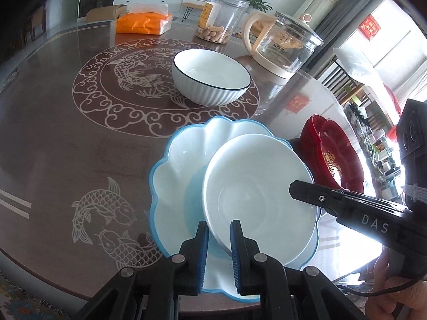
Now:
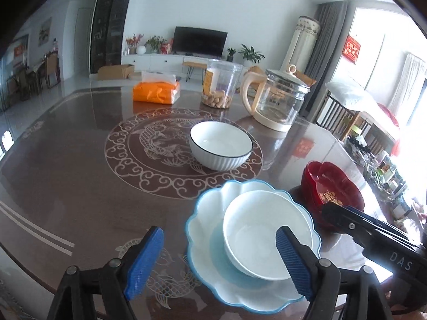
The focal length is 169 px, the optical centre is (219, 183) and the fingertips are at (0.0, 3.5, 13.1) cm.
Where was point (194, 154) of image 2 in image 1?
[176, 83]
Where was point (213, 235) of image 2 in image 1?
[189, 187]
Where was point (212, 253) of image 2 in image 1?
[187, 213]
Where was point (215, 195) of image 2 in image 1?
[195, 134]
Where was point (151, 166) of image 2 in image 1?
[122, 98]
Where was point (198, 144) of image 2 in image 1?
[182, 70]
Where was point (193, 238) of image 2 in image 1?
[158, 192]
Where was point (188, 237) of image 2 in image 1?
[152, 189]
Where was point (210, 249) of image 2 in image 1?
[184, 206]
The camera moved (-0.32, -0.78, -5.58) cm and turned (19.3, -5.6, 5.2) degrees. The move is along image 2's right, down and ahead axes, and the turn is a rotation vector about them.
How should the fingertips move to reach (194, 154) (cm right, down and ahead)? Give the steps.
Match in image 1: (176, 83)
Lens distortion: too large to triangulate
Depth: about 28.1 cm
Right of the camera = (x - centre x) * depth / focal length = (194 - 219) * 28.1 / 169 = -4.2 cm
Down from the camera = (y - centre y) * depth / focal length = (154 - 183) * 28.1 / 169 = -4.8 cm
Offset = (right, down, depth) - fingertips = (-4.2, -4.8, 28.1) - (0.0, 3.5, 13.1) = (-4.2, -8.3, 15.0) cm
Between the fingers? no
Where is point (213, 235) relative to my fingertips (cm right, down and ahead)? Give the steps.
Match in image 1: (189, 187)
Lens distortion: too large to triangulate
Depth: about 21.8 cm
Right of the camera: about -0.8 cm
Down from the camera: about 6.9 cm
Offset = (right, down, depth) - fingertips = (-0.8, 6.9, 21.8) - (0.0, 3.5, 13.1) = (-0.8, 3.4, 8.7) cm
Between the fingers? no
